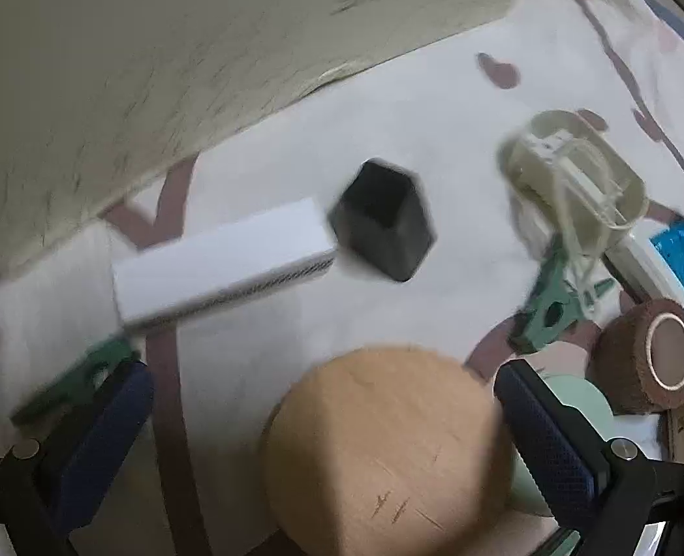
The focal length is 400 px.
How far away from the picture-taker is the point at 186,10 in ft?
0.240

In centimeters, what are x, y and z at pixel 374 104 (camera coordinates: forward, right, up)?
(15.1, 1.4, 6.8)

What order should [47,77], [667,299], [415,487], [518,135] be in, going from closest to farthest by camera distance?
[47,77] → [415,487] → [667,299] → [518,135]

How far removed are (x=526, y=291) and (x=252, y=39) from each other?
0.118 m

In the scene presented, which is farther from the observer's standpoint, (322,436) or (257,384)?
(257,384)

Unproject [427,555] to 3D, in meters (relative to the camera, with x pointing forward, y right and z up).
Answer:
(0.085, 0.022, -0.071)

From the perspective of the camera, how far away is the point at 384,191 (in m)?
0.117

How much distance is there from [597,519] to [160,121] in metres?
0.144

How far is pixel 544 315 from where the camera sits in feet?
0.409

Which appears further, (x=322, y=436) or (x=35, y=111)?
(x=322, y=436)

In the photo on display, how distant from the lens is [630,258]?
126 millimetres

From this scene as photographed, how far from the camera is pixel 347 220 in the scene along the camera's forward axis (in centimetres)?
12.1

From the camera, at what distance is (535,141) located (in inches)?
5.44

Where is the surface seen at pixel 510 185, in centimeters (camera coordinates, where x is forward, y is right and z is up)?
(14.1, 6.4, 3.4)

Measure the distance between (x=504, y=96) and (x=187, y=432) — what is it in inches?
7.16

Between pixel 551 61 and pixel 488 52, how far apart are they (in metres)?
0.039

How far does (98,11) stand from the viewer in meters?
0.057

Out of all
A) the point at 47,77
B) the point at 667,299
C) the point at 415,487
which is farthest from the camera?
the point at 667,299

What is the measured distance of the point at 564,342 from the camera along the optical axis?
0.395 feet

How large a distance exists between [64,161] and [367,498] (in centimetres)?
11.9

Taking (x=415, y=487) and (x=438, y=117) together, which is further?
(x=438, y=117)

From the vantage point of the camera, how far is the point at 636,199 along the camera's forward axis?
0.132 meters

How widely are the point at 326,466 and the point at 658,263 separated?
0.469 feet
